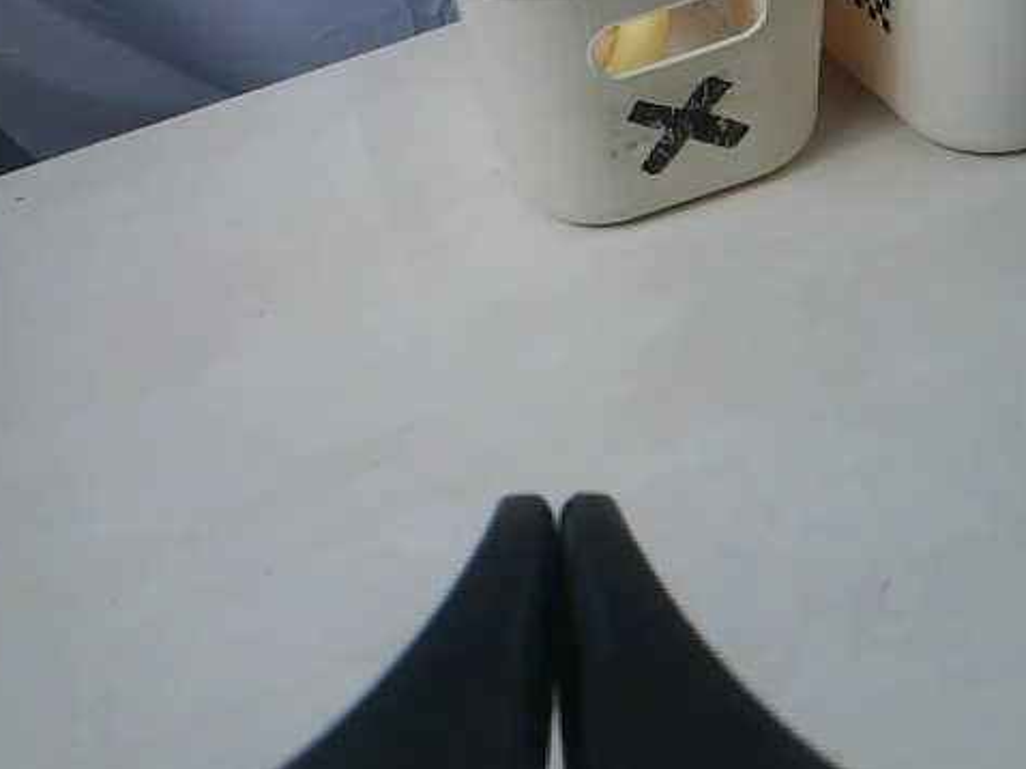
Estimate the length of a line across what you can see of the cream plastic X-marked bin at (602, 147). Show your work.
True size ≈ 16.2 cm
Edge pixels: (464, 21), (821, 21)
Size in pixels = 821 - 464 = 357 px
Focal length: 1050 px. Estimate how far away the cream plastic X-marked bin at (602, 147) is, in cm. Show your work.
Distance from the camera = focal length · true size / size in pixels = 1050 · 16.2 / 357 = 47.6 cm
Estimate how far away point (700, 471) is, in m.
0.42
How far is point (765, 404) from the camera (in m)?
0.44
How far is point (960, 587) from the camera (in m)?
0.37
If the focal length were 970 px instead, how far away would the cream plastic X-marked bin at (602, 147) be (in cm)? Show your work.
Distance from the camera = focal length · true size / size in pixels = 970 · 16.2 / 357 = 44.0 cm
